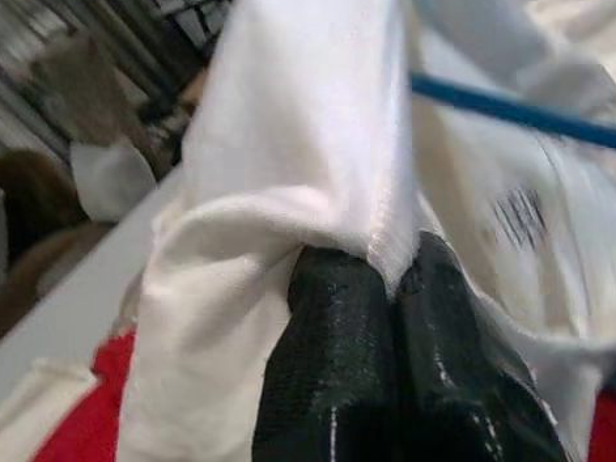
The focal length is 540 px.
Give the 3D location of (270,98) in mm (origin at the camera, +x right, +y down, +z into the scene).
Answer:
(-8, -28, 113)

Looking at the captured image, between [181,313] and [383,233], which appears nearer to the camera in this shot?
[383,233]

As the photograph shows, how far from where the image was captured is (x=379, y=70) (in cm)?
10.0

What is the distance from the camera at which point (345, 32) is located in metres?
0.111

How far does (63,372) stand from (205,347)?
444mm

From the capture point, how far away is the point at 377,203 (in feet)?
0.264

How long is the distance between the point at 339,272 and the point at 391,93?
0.039 meters

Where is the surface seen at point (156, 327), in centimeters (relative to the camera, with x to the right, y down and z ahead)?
(-3.2, 2.0, 11.4)

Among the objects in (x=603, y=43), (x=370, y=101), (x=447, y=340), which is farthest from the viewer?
(x=603, y=43)

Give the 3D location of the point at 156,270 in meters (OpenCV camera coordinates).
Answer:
(-0.033, 0.008, 0.118)

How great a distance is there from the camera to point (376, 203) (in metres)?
0.081

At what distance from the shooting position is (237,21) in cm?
13.4

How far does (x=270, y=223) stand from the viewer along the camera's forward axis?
93 mm

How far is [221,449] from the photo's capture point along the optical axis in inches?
4.23

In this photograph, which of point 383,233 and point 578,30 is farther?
point 578,30

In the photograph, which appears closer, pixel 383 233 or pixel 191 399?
pixel 383 233

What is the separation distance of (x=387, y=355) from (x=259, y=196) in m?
0.045

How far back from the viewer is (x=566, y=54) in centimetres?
23.9

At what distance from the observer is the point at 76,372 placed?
0.483 metres

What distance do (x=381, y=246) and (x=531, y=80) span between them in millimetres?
192

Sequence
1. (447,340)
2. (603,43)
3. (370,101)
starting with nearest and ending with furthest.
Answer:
(447,340) → (370,101) → (603,43)

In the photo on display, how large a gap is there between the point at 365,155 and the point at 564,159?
5.09 inches

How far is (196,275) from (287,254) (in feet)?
0.074
